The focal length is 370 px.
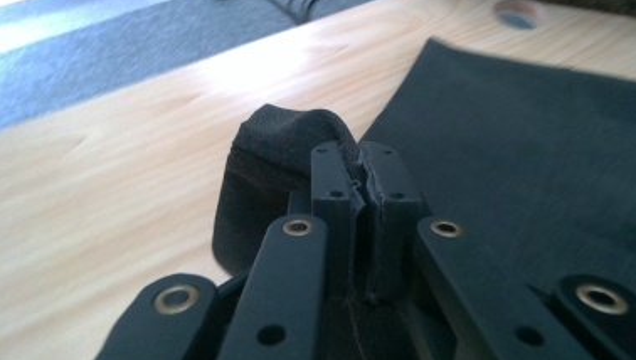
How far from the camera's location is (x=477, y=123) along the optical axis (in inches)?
10.88

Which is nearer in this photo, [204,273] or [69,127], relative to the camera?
[204,273]

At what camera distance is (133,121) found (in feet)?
0.938

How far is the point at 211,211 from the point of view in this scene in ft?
0.805

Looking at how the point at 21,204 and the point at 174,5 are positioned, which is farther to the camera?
the point at 174,5

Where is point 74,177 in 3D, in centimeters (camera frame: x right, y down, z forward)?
(-17.2, -0.2, 26.1)

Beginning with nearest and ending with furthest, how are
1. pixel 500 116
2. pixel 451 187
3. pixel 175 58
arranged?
pixel 451 187
pixel 500 116
pixel 175 58

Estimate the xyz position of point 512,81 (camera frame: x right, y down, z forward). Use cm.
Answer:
(16.1, -8.2, 29.7)

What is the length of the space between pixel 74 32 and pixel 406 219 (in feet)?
4.889

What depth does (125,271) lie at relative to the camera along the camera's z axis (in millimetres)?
226

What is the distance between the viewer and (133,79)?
110.6 cm

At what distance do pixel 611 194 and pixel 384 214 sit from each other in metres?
0.244

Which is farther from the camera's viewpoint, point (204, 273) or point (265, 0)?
point (265, 0)

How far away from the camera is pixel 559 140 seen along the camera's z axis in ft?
0.875

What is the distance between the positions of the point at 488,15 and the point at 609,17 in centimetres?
11.5

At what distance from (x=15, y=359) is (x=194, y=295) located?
21.6 centimetres

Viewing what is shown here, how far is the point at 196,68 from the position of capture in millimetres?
313

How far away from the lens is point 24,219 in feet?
0.807

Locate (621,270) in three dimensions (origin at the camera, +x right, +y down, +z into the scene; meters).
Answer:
(0.184, 0.055, 0.214)

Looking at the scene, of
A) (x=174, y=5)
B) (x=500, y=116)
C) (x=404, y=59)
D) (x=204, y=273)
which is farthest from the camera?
(x=174, y=5)

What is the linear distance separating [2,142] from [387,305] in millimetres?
324

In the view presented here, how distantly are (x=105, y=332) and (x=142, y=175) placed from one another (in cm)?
10.3

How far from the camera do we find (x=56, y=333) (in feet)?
0.687
